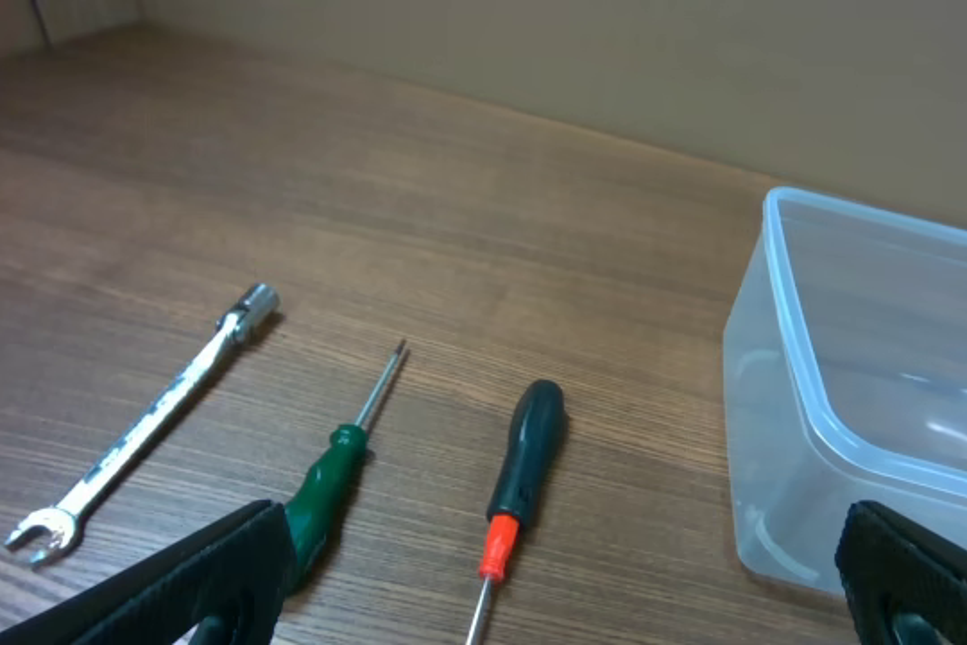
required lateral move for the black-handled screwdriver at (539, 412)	Left
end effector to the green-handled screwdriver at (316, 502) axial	9.7cm
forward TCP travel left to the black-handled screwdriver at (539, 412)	15.3cm
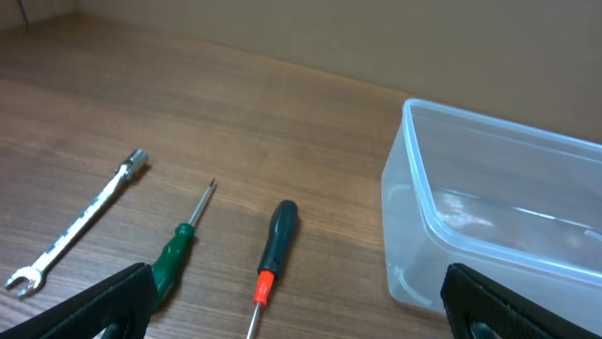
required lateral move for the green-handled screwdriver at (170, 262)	Left
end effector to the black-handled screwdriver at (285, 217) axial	15.3cm
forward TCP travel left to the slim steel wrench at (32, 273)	8.2cm
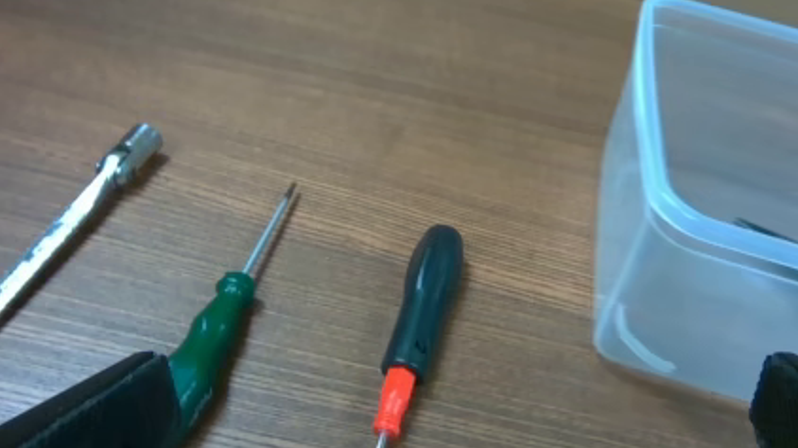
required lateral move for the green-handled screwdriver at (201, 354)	Left
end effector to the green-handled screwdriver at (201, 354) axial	9.7cm
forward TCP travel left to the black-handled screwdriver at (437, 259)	15.3cm
